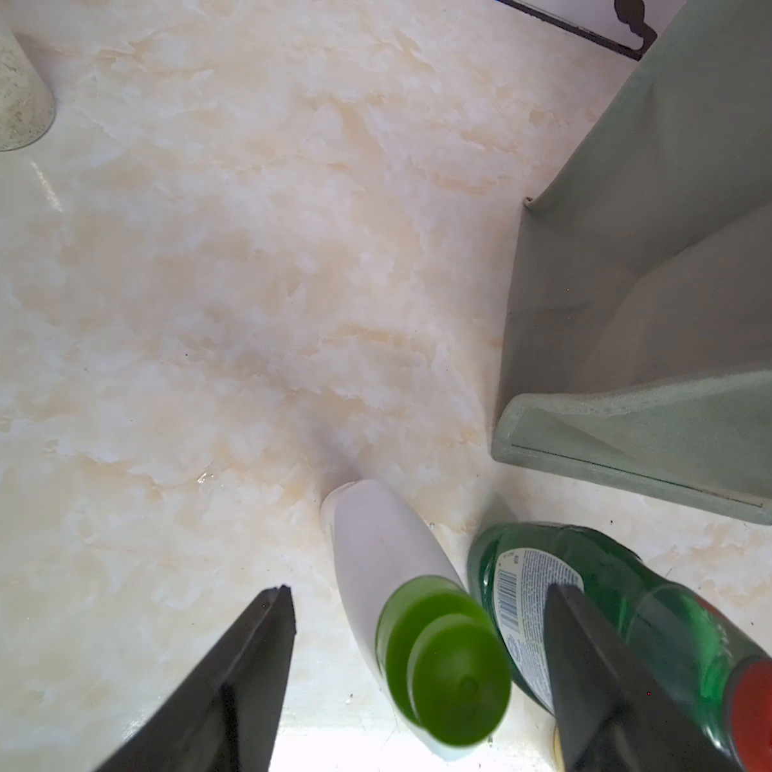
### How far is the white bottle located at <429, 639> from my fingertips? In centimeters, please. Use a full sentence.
From the end effector fingertips to the white bottle located at <429, 639> it is 0.6 cm.

